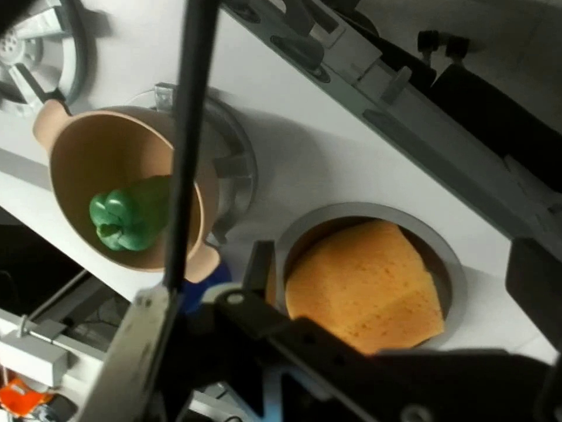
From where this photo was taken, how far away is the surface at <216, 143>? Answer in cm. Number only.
33.8
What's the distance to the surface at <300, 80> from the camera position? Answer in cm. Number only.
31.0
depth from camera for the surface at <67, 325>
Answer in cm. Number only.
108.1
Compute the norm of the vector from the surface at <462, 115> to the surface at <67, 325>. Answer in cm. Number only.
100.0
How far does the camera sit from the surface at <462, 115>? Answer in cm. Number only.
68.1
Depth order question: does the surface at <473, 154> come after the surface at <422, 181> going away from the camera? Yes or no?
Yes
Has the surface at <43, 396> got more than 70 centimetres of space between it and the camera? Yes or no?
Yes
